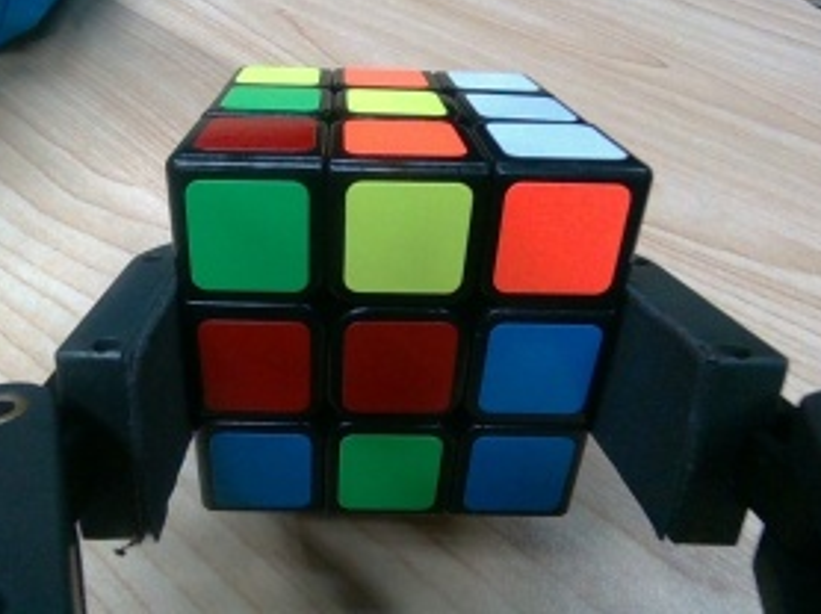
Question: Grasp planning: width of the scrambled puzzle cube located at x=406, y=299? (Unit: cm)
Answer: 5.6 cm

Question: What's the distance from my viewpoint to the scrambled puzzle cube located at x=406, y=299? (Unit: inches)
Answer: 3.1 in

